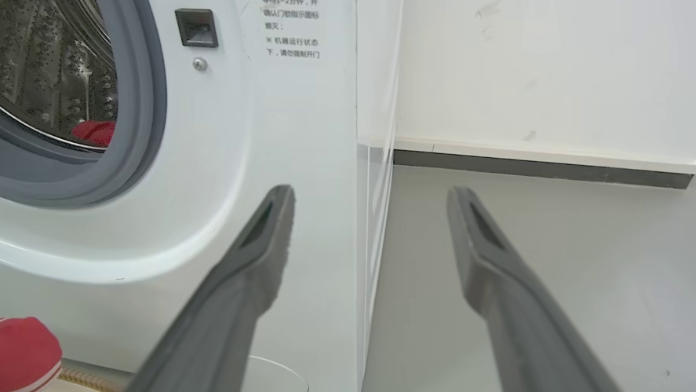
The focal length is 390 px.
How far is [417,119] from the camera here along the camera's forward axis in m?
0.878

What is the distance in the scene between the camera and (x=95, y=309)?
43.4cm

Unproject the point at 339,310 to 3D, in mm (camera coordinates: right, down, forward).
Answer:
(-8, 102, 353)

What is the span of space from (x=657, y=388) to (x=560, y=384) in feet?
2.141

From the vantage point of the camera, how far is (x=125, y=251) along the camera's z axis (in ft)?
1.266

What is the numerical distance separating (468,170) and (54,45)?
0.839 meters

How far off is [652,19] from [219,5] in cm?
79.1

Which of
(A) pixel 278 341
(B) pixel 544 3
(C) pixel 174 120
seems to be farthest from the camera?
(B) pixel 544 3

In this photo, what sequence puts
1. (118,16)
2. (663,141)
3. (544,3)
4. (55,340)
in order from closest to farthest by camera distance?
(118,16) → (55,340) → (544,3) → (663,141)

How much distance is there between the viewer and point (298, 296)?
1.150 ft

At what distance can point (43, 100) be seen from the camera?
22.77 inches

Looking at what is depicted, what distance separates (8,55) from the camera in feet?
1.795

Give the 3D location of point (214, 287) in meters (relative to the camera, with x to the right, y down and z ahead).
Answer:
(-0.027, 0.018, 0.081)

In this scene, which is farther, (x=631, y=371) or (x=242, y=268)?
(x=631, y=371)

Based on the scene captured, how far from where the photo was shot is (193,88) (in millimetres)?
259

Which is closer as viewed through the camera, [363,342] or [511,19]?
[363,342]

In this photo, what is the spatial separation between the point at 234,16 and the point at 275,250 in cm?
17.9

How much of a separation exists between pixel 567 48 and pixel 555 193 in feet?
1.034

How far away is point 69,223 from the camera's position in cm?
38.0

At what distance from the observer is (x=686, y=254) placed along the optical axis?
700 millimetres

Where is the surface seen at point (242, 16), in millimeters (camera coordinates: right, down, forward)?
(-56, -95, 202)

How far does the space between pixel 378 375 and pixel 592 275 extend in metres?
0.426

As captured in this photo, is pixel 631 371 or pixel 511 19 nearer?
pixel 631 371
